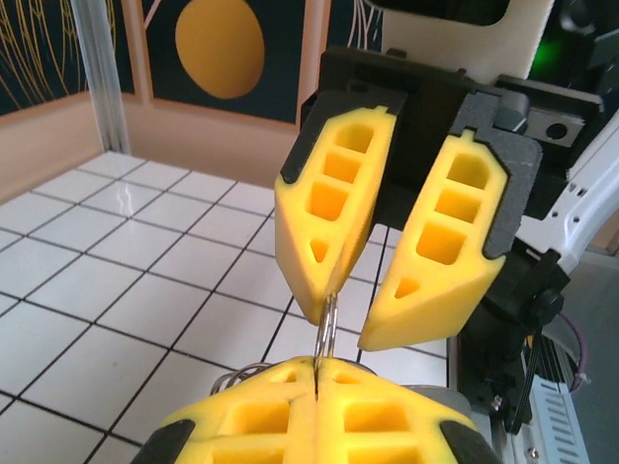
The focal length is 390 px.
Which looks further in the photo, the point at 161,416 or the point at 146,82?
the point at 146,82

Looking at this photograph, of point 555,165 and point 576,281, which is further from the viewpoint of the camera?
point 576,281

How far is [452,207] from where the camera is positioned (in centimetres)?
10.9

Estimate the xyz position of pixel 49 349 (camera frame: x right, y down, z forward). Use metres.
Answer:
(-0.275, 0.125, 0.408)

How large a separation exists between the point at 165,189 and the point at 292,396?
0.695m

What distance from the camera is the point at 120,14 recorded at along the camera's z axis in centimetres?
72.7

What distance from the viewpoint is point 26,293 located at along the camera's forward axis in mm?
470

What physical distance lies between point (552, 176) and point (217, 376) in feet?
1.191

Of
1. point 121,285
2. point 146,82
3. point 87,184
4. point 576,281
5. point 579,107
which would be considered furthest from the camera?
point 146,82

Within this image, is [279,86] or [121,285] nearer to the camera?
[121,285]

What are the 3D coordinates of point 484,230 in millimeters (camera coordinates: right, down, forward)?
(45, 0, 101)

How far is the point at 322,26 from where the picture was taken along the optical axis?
64.4 centimetres

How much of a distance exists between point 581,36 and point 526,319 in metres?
0.282

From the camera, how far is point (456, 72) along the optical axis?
0.132 meters

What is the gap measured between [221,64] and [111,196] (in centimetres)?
31.0

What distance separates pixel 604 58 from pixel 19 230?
0.692 metres

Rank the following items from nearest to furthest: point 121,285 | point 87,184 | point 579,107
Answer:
point 579,107
point 121,285
point 87,184

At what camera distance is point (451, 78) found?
0.127 m

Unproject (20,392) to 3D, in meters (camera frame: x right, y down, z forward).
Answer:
(-0.276, 0.153, 0.367)

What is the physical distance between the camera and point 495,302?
1.289 feet

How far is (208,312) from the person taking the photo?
47.6cm

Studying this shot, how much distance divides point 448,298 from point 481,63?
0.272ft

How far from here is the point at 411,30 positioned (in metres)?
0.131
